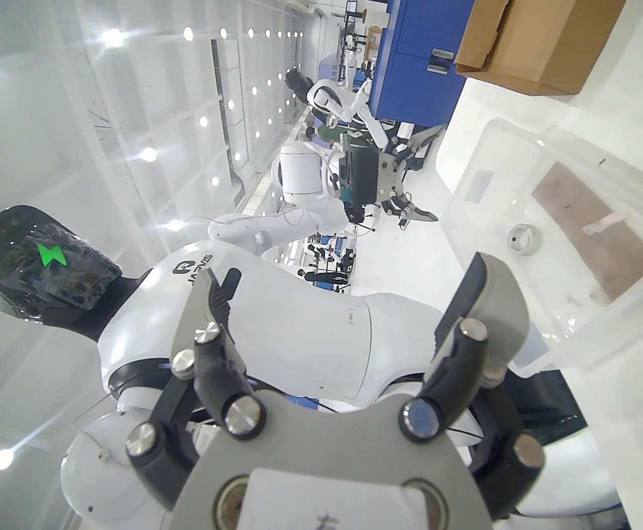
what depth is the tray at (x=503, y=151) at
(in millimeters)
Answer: Roughly 380mm from the viewpoint.
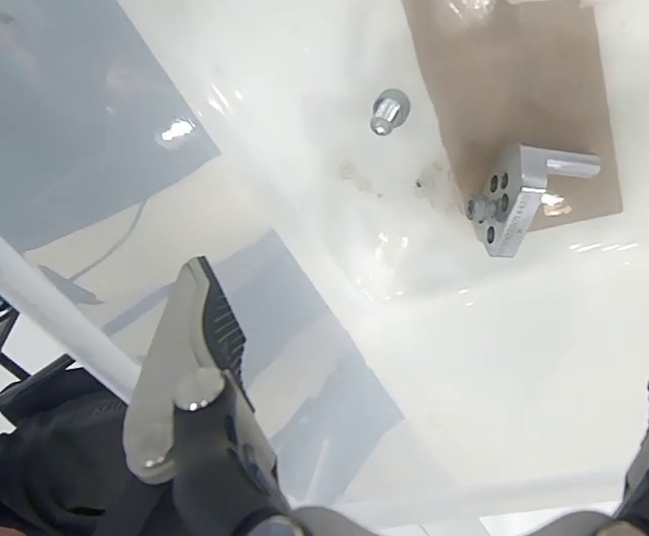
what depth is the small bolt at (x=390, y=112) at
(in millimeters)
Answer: Roughly 165mm from the viewpoint.
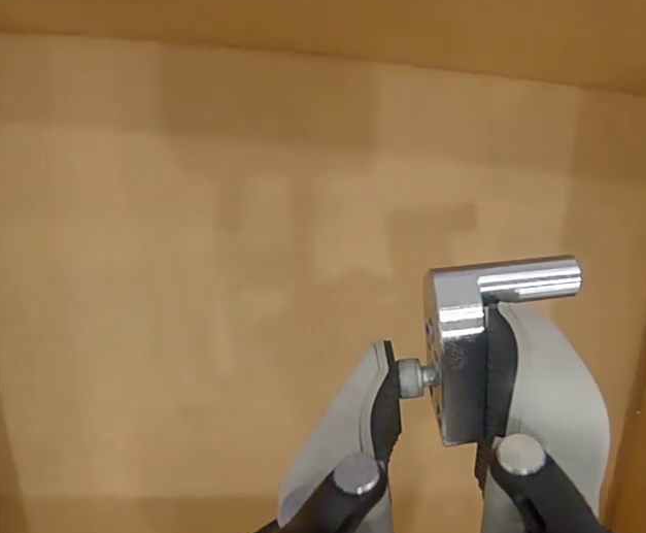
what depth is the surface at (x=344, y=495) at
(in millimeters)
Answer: Roughly 81mm from the viewpoint.
